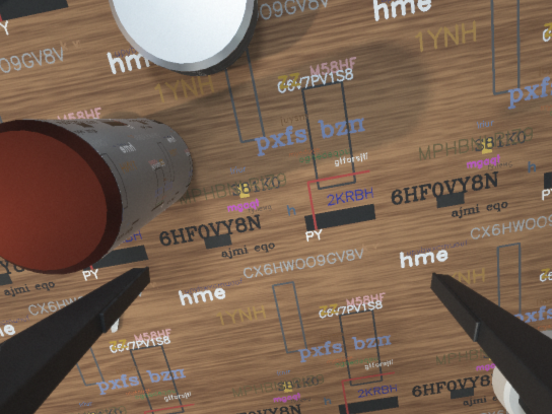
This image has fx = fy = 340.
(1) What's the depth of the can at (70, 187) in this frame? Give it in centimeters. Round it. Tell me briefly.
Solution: In this image, the depth of the can at (70, 187) is roughly 14 cm.
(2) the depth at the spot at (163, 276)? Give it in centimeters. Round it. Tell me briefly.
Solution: The estimated depth of the spot at (163, 276) from the camera is 28 cm.
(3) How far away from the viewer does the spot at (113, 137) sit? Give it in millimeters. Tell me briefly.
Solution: The estimated depth of the spot at (113, 137) from the camera is 162 mm.
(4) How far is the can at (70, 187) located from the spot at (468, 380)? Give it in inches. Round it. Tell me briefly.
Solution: The distance of the can at (70, 187) from the spot at (468, 380) is about 13 in.
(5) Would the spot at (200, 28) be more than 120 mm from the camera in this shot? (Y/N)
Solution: Y
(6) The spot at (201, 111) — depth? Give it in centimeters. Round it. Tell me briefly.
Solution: In this image, the depth of the spot at (201, 111) is roughly 25 cm.
